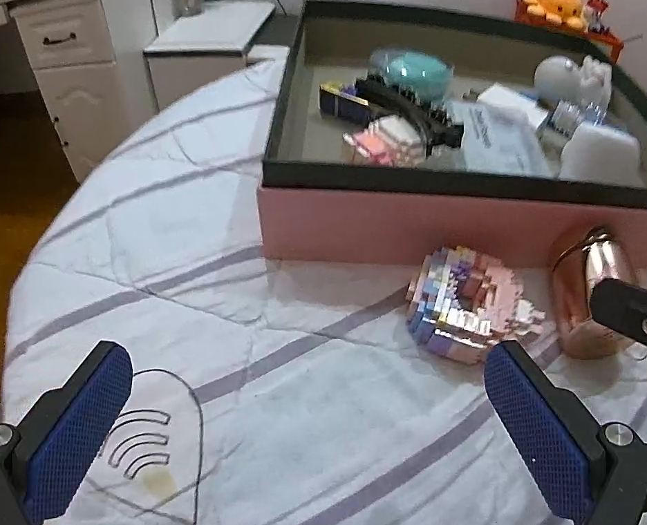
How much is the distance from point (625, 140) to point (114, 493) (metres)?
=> Around 0.316 m.
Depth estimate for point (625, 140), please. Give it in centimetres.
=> 20.3 cm or so.
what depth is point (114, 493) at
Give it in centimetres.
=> Looks like 13.3 cm.
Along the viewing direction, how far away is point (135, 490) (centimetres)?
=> Close to 13.6 cm.
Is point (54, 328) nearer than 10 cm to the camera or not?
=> No.
